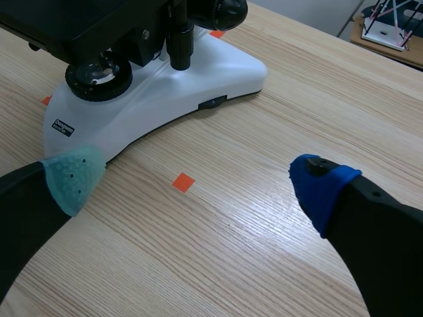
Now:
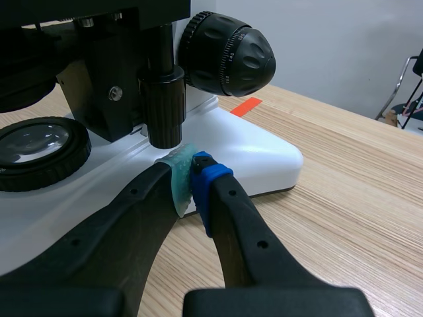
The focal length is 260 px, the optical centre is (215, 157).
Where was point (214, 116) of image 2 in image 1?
[205, 41]
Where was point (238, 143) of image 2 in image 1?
[222, 62]
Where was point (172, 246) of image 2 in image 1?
[185, 131]
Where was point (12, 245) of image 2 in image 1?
[107, 130]
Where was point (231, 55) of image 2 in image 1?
[219, 5]
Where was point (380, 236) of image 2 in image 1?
[312, 119]
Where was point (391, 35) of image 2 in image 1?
out of view
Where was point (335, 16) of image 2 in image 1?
out of view
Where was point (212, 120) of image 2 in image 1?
[204, 45]
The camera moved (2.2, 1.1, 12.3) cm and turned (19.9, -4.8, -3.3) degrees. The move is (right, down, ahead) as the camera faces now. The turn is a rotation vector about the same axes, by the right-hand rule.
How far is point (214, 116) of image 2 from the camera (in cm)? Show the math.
Same point in image 1: (205, 41)
Lens distortion: small
With the camera's turn undone = (205, 41) rotated by (-19.9, 4.8, 3.3) degrees = (231, 138)
Parallax in y = 138 - 116 = 22 px
Pixels from centre = 138 - 157 = -19 px
Depth = (focal length · move down - pixels from centre · move ahead) / parallax = (260 · 1.1 - (-19) · 12.3) / 22 = (286 - (-233.7)) / 22 = 519.7 / 22 = 23.6 cm
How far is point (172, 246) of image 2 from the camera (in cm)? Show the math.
Same point in image 1: (185, 131)
Lens distortion: small
With the camera's turn undone = (185, 131) rotated by (-19.9, 4.8, 3.3) degrees = (206, 222)
Parallax in x = 206 - 172 = 34 px
Pixels from centre = 206 - 215 = -9 px
Depth = (focal length · move right - pixels from centre · move ahead) / parallax = (260 · 2.2 - (-9) · 12.3) / 34 = (572 - (-110.7)) / 34 = 682.7 / 34 = 20.1 cm
